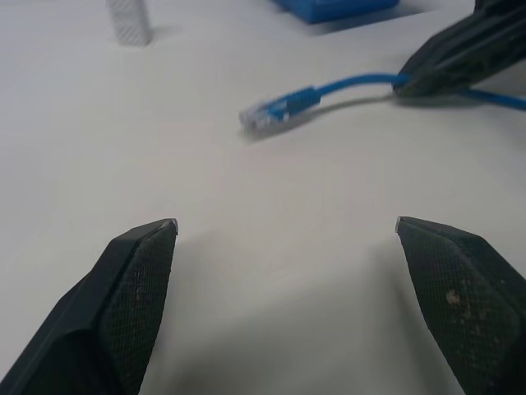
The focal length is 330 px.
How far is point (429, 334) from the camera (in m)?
0.096
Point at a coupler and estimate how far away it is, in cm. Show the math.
Pixel: (130, 20)
Opposite edges: (113, 26), (148, 17)
Span in pixels = √((148 - 113)² + (26 - 17)²) = 36 px
Real span ≈ 2.6 cm
Depth = focal length × real span / span in pixels = 330 × 2.6 / 36 = 23.8 cm
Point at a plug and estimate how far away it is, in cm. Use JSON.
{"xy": [268, 114], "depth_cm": 15.6}
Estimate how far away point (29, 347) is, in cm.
5.7
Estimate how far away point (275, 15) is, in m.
0.278
